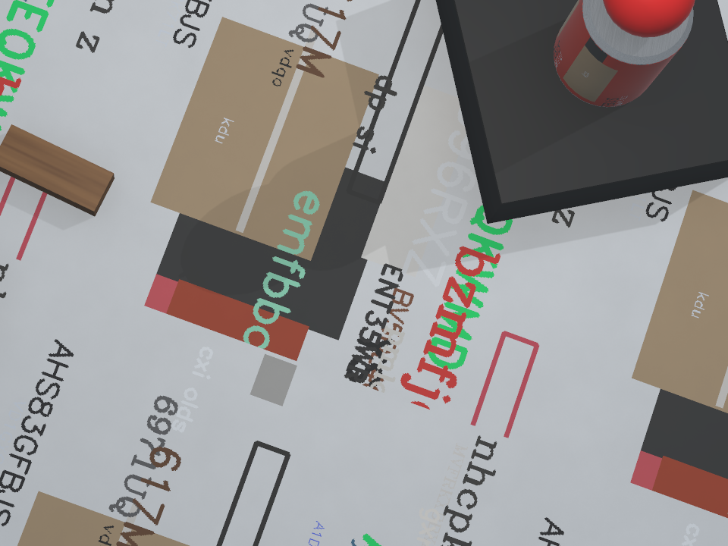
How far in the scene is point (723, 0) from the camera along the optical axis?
149.6 cm

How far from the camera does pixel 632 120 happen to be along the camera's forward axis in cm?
140.5

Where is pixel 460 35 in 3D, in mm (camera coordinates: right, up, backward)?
(68, 168, -1408)

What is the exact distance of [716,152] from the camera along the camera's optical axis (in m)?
1.406

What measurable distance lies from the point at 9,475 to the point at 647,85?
1.694 feet

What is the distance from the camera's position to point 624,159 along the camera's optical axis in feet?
4.589

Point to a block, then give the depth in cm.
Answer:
(54, 171), 140.6 cm

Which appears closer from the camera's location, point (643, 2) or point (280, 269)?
point (643, 2)

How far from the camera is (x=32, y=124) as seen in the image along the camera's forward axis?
4.684 ft

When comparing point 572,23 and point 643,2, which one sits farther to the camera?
point 572,23

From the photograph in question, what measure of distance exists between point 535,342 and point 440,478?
121 millimetres

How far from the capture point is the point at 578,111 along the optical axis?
140.2 cm

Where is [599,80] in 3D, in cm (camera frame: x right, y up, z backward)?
(15.9, 13.0, -134.8)

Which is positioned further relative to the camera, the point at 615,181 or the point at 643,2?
the point at 615,181

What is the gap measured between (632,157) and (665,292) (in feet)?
0.364

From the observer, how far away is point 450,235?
144.1cm

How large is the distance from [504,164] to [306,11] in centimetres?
19.6

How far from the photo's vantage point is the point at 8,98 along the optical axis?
1.430m
